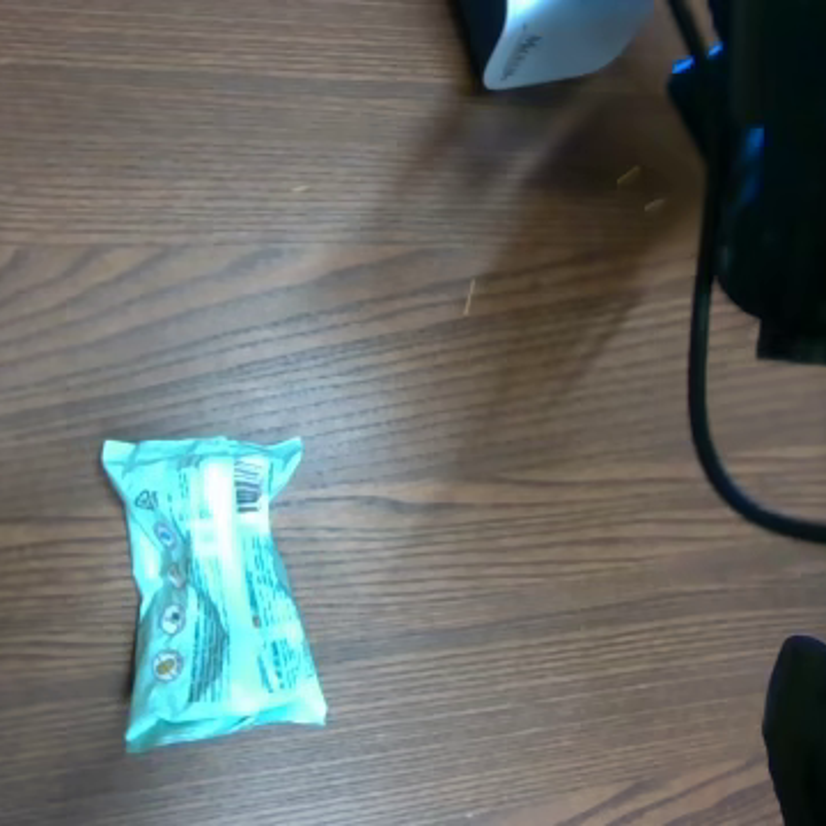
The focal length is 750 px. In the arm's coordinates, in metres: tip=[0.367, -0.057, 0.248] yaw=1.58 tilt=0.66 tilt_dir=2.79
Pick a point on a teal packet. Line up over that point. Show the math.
Teal packet: at (226, 680)
Going straight down, the gripper lands at: (215, 577)
Offset right in the image ≈ 0.006 m
Offset up in the image ≈ -0.042 m
Image right, in the arm's axes = (cos(yaw), sin(yaw)) = (cos(1.58), sin(1.58)) = (-0.009, 1.000)
Image up, in the arm's axes = (-sin(yaw), cos(yaw)) = (-1.000, -0.009)
Move = offset right * image right + offset up * image up = 0.006 * (-0.009, 1.000) + (-0.042) * (-1.000, -0.009) = (0.042, 0.006) m
Goal = tip + move = (0.367, -0.057) + (0.042, 0.006) = (0.409, -0.051) m
Distance to move = sqrt(0.042^2 + 0.006^2) = 0.042 m
Lined up already (within 0.02 m)? 0.042 >= 0.02, so no
